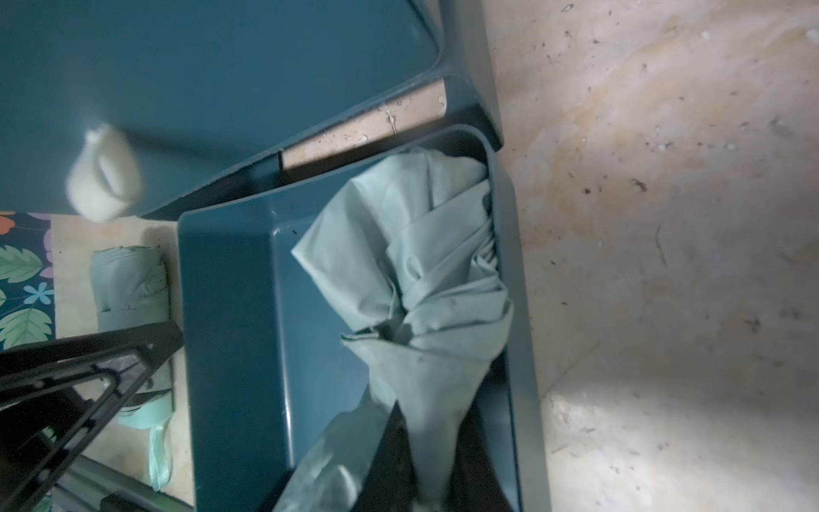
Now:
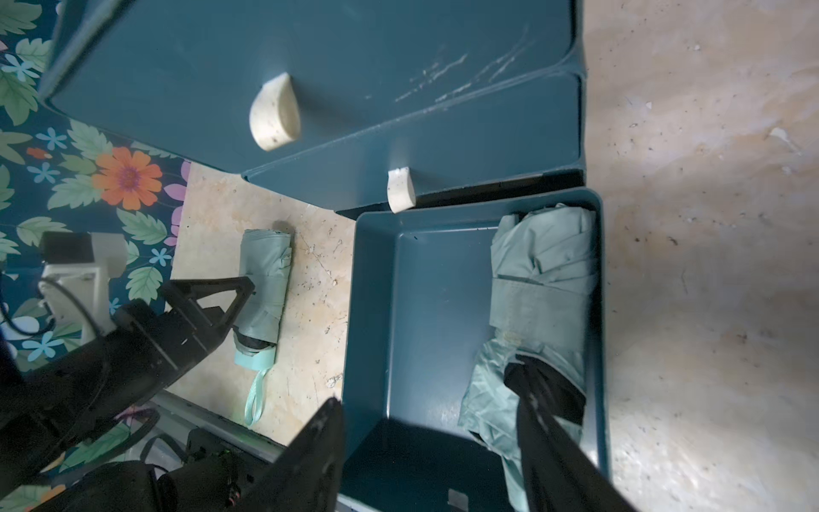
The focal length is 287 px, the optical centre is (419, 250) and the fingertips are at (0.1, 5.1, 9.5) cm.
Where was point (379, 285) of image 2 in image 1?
[247, 307]
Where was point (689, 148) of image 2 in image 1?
[654, 28]
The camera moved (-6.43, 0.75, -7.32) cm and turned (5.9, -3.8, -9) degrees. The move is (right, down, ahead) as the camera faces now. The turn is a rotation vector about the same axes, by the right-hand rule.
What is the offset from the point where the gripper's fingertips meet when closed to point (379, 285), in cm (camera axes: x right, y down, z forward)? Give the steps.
Same point in image 1: (247, 307)
Lens distortion: small
Without the rotation = (247, 307) rotated by (-5.9, 3.8, 9) degrees = (260, 310)
Parallax in x = 260 - 379 = -119 px
Pixels from centre = 260 - 419 = -159 px
Depth = (focal length * move right - pixels from centre * move ahead) / parallax = (287 * (-6.43) - (-159) * (-7.32)) / (-119) = (-1845.41 - 1163.88) / (-119) = -3009.29 / (-119) = 25.3 cm
Right of the camera ~ -3.6 cm
Down from the camera ~ 2.9 cm
From the fingertips = (right, down, depth) - fingertips = (-3.6, 2.9, 25.3) - (0.1, 5.1, 9.5) = (-3.7, -2.2, 15.8) cm
If I closed now, would that point be between the fingertips? no
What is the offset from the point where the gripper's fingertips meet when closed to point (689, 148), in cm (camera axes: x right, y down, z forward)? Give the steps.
Same point in image 1: (654, 28)
Lens distortion: small
Without the rotation = (654, 28) rotated by (-5.9, 3.8, 9) degrees = (701, 100)
Parallax in y = 100 - 148 = -48 px
Pixels from centre = 100 - 250 = -150 px
Depth = (focal length * move down - pixels from centre * move ahead) / parallax = (287 * 0.75 - (-150) * (-7.32)) / (-48) = (215.25 - 1098) / (-48) = -882.75 / (-48) = 18.4 cm
Right of the camera ~ 17.3 cm
Down from the camera ~ -6.1 cm
From the fingertips = (right, down, depth) - fingertips = (17.3, -6.1, 18.4) - (0.1, 5.1, 9.5) = (17.2, -11.2, 8.9) cm
If I closed now, would that point be between the fingertips? no
